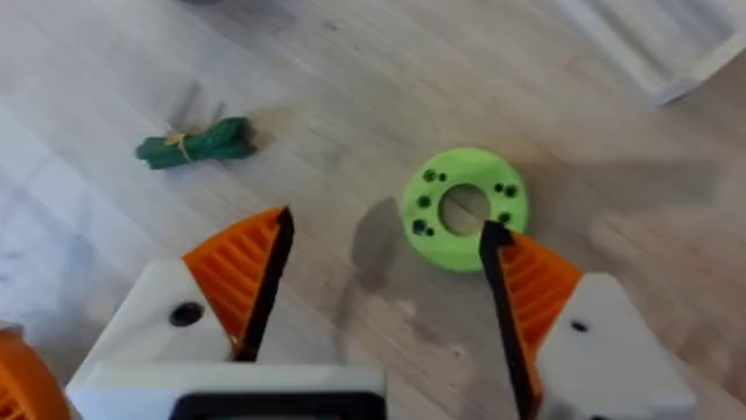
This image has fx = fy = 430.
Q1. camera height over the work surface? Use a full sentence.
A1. The camera is 326 mm above the work surface.

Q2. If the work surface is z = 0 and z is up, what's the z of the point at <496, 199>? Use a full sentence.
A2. The point at <496, 199> is 20 mm above the work surface.

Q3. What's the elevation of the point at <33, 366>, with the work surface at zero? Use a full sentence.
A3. The point at <33, 366> is 154 mm above the work surface.

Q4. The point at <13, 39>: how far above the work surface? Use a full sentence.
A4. Relative to the work surface, the height of the point at <13, 39> is 0 mm.

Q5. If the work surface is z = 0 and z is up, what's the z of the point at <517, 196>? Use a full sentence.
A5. The point at <517, 196> is 20 mm above the work surface.

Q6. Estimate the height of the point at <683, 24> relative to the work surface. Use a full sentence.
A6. Measured up from the work surface, the point at <683, 24> is at 39 mm.

